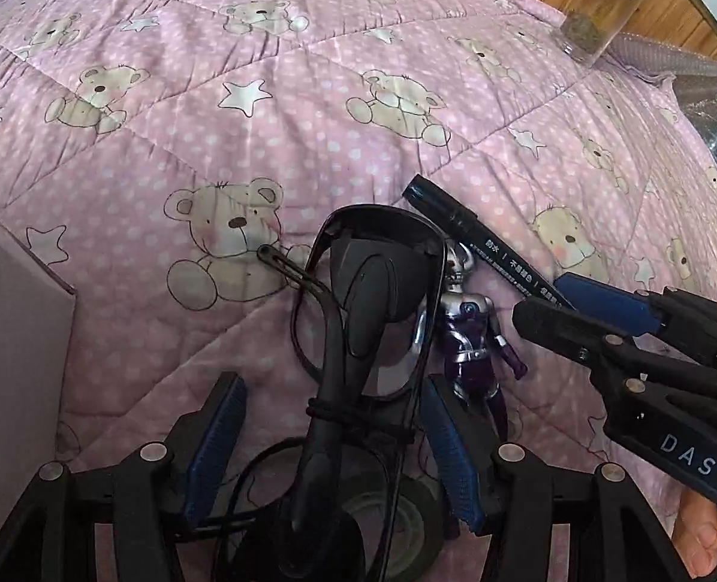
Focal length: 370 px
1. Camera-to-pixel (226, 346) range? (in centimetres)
12.2
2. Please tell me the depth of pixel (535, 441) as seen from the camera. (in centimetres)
14.0
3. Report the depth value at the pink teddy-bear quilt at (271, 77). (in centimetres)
17.6
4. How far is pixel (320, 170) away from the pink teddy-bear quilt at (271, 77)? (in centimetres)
7.3
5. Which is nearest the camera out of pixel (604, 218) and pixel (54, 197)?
pixel (54, 197)
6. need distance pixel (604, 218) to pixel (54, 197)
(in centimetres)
31.7
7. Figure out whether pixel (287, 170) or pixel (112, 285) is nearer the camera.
pixel (112, 285)
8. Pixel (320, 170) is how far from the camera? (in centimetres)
15.9
